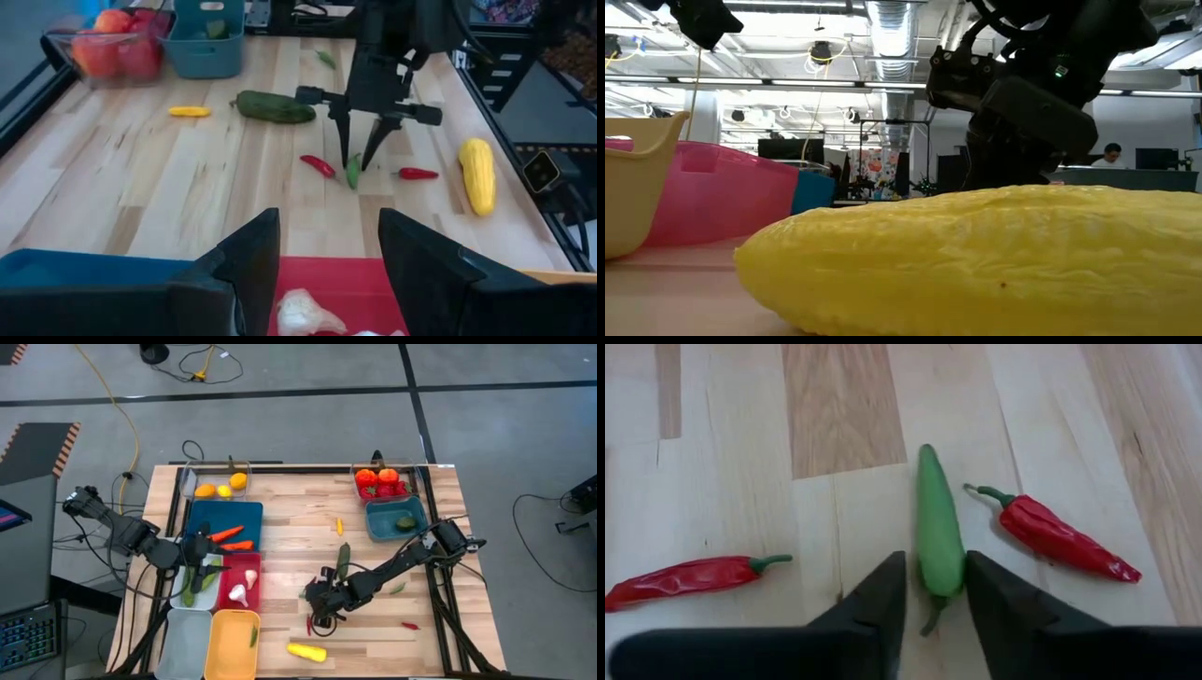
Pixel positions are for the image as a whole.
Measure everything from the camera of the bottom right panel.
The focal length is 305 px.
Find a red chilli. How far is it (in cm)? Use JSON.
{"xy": [694, 575], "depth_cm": 10.0}
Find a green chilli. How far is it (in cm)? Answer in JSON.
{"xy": [938, 521], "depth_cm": 10.4}
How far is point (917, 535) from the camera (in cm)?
11.6
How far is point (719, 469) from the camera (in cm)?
12.0
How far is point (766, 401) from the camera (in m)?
0.128
